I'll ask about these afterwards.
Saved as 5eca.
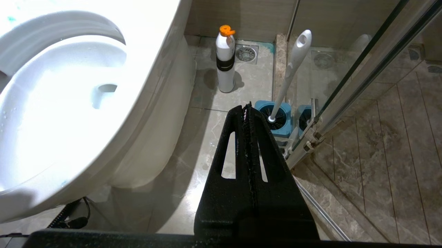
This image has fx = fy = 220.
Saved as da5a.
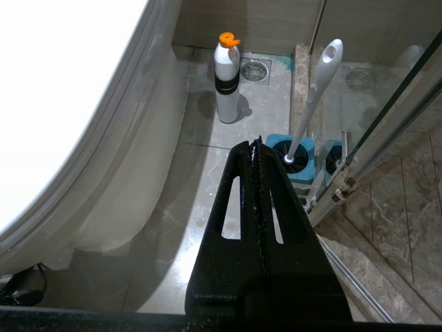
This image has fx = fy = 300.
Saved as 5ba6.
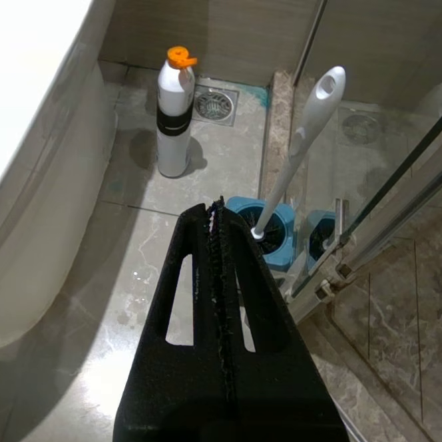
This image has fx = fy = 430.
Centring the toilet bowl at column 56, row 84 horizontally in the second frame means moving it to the right.
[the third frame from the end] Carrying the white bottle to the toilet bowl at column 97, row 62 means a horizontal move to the left in the frame.
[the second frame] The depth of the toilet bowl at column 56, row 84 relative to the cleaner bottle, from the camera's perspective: closer.
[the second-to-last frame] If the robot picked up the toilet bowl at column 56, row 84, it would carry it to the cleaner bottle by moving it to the right in the frame.
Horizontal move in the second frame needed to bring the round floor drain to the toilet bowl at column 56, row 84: left.
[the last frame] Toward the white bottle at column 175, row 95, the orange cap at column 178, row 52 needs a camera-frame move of 0.4 centimeters to the left, 4.9 centimeters down and 3.6 centimeters forward.
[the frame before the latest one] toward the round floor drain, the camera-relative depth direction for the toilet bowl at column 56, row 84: farther
